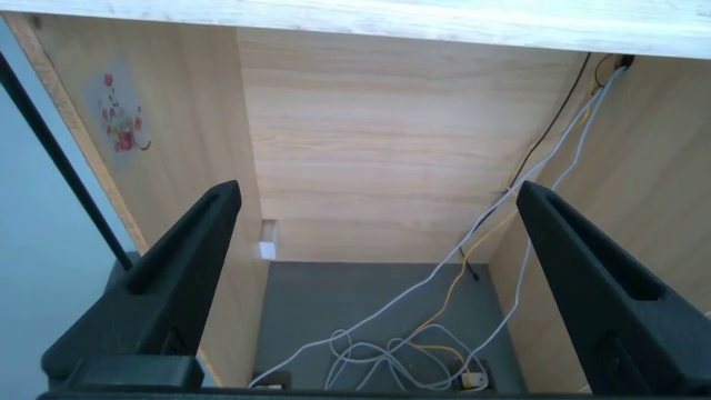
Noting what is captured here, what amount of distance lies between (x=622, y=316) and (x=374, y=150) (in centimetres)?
81.0

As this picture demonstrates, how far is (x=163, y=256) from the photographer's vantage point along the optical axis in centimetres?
9.5

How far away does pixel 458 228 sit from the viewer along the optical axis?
3.617 ft

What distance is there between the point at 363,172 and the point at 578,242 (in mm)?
827

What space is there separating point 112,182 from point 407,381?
89.4cm

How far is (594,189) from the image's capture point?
0.781 meters

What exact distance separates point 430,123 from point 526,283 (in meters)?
0.518

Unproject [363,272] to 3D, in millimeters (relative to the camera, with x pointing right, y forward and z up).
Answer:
(24, 1173, -182)

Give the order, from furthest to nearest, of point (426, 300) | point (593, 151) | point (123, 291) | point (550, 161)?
point (426, 300)
point (550, 161)
point (593, 151)
point (123, 291)

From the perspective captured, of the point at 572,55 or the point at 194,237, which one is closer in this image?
the point at 194,237

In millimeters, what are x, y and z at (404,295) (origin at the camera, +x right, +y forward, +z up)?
(147, 1133, -242)

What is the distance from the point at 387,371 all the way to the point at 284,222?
0.481 metres

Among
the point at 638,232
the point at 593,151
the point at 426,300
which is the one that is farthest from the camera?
the point at 426,300

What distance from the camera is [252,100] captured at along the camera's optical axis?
758 millimetres

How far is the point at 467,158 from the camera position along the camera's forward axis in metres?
0.909

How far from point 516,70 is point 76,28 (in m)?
0.730

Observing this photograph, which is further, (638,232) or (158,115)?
(638,232)

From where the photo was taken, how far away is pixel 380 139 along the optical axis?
852 mm

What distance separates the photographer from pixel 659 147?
645 millimetres

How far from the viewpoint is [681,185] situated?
0.612 m

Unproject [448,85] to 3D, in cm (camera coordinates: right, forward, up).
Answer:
(18.8, 76.5, 26.5)

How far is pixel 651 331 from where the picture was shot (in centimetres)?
7.7

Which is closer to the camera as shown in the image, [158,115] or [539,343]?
[158,115]
